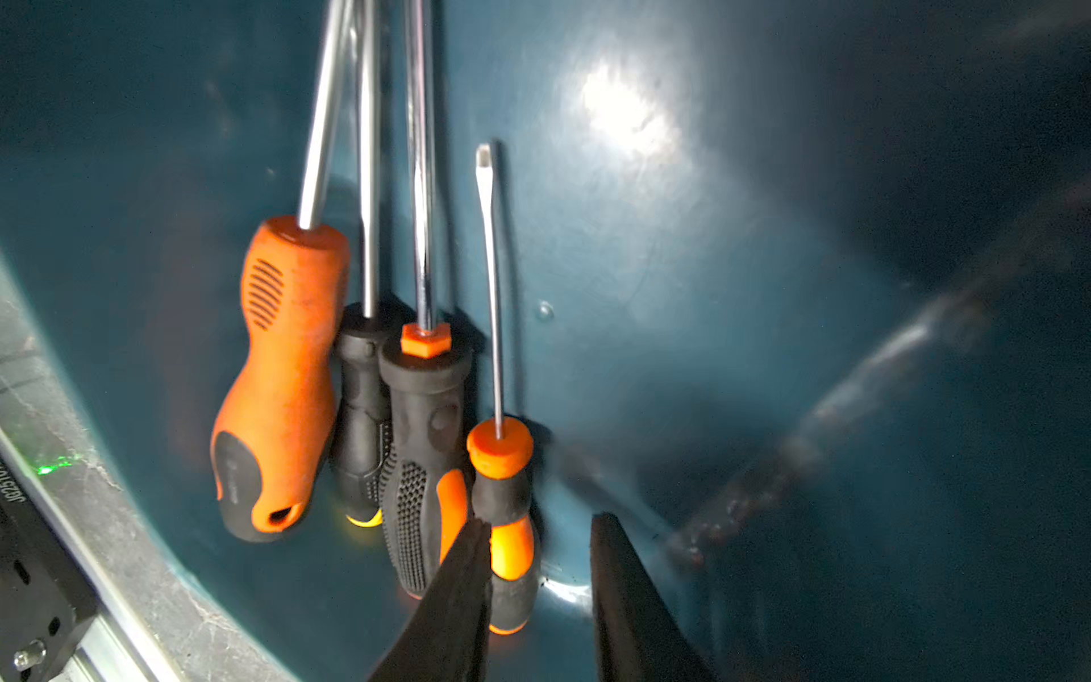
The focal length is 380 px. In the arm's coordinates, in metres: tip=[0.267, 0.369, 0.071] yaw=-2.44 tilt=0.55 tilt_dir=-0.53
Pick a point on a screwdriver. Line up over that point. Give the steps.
Screwdriver: at (274, 420)
Where the gripper would land: (557, 507)
Error right in the image ≈ -0.070 m
Error up in the image ≈ 0.029 m
Image right, in the arm's axes = (cos(yaw), sin(yaw)) = (cos(-2.44), sin(-2.44)) = (-0.764, -0.645)
Image up, in the arm's axes = (-sin(yaw), cos(yaw)) = (0.645, -0.764)
Move = error right × image right + error up × image up = -0.070 × (-0.764, -0.645) + 0.029 × (0.645, -0.764) = (0.072, 0.023) m
Goal = tip + move = (0.267, 0.369) + (0.072, 0.023) = (0.339, 0.392) m
Distance to move = √(0.072² + 0.023²) = 0.076 m
Lined up already (within 0.02 m)? 0.076 ≥ 0.02, so no
